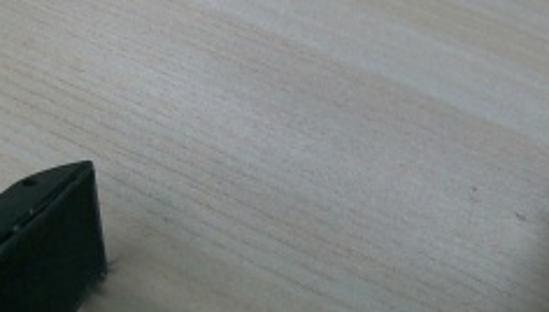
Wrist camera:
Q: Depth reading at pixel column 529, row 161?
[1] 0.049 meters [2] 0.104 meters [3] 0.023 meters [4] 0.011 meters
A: 2
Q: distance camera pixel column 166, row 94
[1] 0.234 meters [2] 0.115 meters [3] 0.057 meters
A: 2
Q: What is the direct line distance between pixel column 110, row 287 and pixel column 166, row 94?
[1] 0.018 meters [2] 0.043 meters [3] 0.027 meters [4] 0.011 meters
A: 2
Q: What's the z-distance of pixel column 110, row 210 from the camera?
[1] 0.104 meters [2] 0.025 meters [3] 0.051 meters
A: 1
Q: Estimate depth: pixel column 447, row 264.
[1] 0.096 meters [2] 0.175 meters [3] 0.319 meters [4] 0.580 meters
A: 1
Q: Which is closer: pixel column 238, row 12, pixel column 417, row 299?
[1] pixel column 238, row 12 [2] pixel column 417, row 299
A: 2
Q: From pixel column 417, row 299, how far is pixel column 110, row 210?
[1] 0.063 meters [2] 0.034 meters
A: 1
